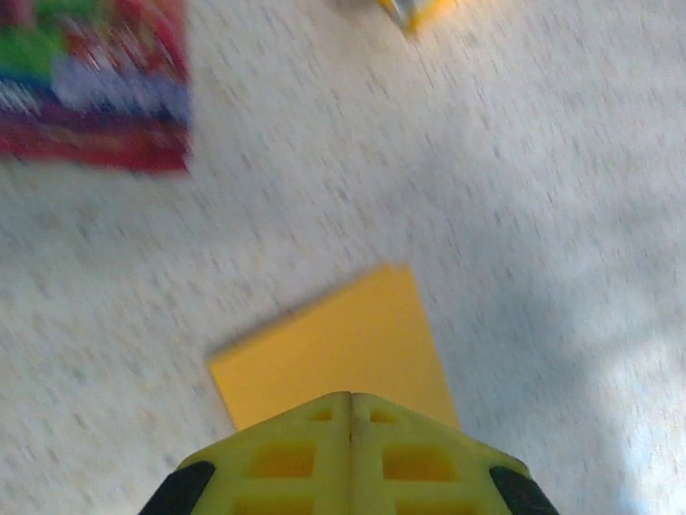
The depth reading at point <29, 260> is 5.4 in.
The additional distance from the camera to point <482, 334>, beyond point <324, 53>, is 1.8 in.
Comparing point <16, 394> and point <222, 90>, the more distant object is point <222, 90>.
